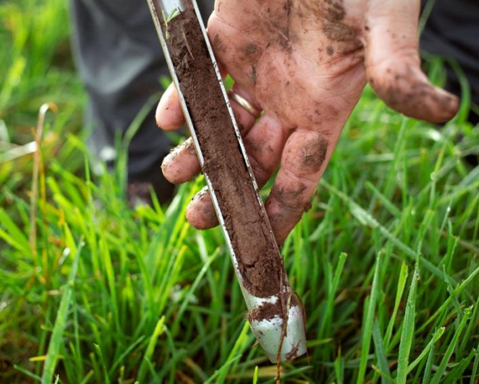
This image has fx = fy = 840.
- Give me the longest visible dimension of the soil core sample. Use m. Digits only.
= 0.150
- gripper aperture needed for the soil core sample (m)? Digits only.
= 0.019
